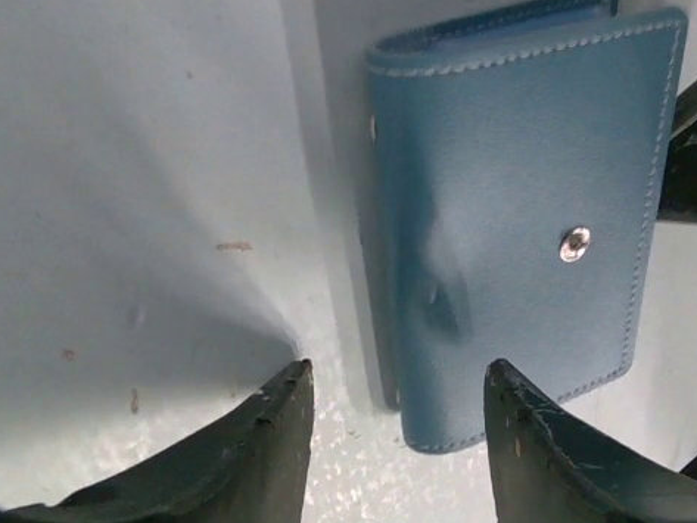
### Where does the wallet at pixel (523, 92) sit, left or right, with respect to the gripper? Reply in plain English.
To bring the tool in line with the wallet, nudge it right.

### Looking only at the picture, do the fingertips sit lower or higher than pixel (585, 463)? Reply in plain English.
The fingertips are higher in the picture.

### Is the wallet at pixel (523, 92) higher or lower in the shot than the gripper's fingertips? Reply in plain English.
The wallet at pixel (523, 92) is higher in the shot.

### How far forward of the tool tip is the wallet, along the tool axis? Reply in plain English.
To be level with the wallet, the gripper must still advance 33 millimetres.

